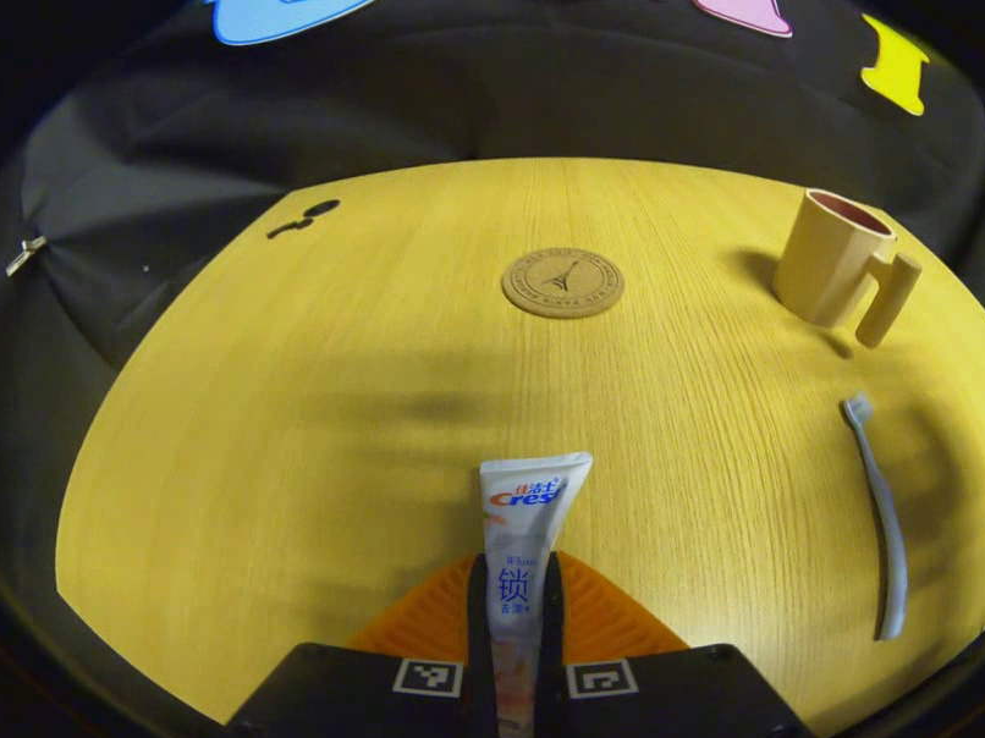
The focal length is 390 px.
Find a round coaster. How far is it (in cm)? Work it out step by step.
Position in the image: (562, 281)
Edges: (502, 282), (623, 282)
Size in pixels = 623 - 502 = 121 px
Physical size ~ 9.3 cm
Depth = focal length * physical size / size in pixels = 390 * 9.3 / 121 = 30.0 cm
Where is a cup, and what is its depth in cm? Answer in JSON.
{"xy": [840, 248], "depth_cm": 18.3}
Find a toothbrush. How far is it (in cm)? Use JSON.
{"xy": [856, 407], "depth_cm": 19.4}
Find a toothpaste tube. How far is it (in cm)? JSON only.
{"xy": [529, 486], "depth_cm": 15.0}
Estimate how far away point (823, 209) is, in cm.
17.7
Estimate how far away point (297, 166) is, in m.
0.429
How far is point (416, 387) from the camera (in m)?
0.226
